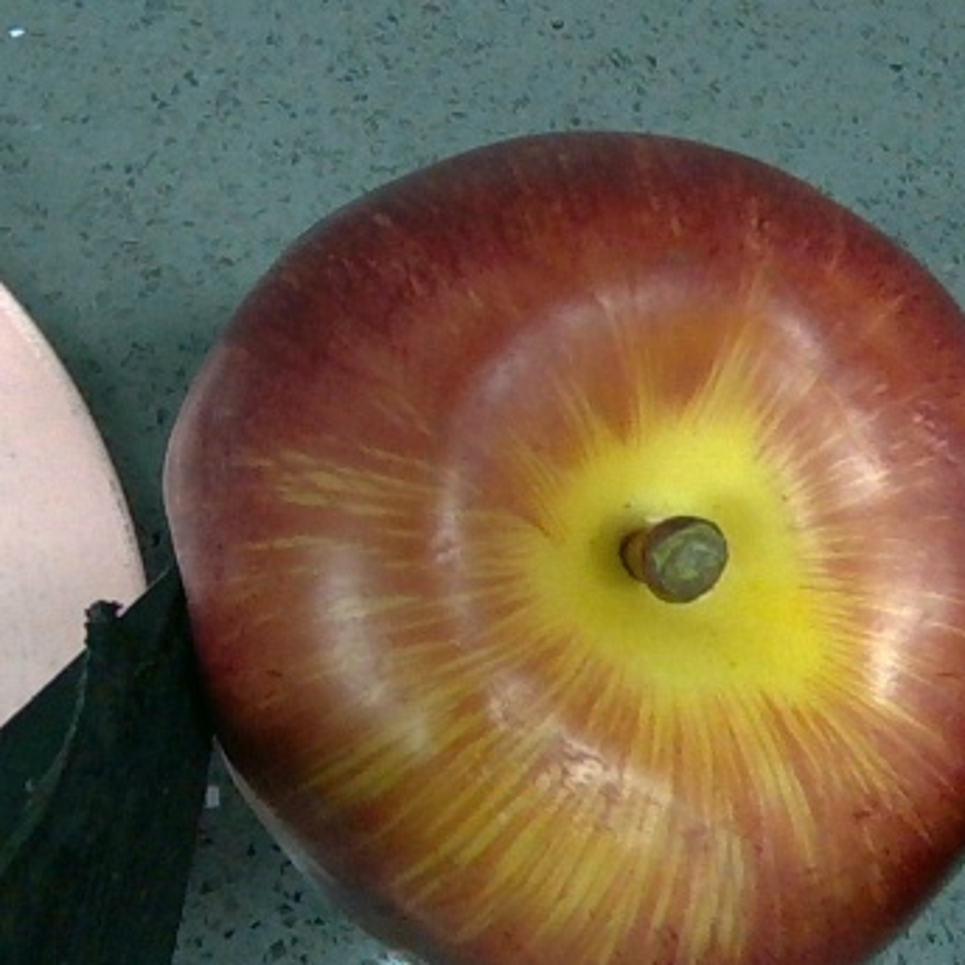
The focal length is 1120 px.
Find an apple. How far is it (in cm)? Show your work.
Location: (601, 492)
Endpoints: (364, 923), (852, 217)
Size in pixels = √((852 - 364)² + (923 - 217)²) = 858 px
Real size ≈ 6.8 cm
Depth = focal length × real size / size in pixels = 1120 × 6.8 / 858 = 8.9 cm
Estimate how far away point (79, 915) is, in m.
0.072
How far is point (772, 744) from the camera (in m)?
0.080
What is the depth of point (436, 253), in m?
0.086
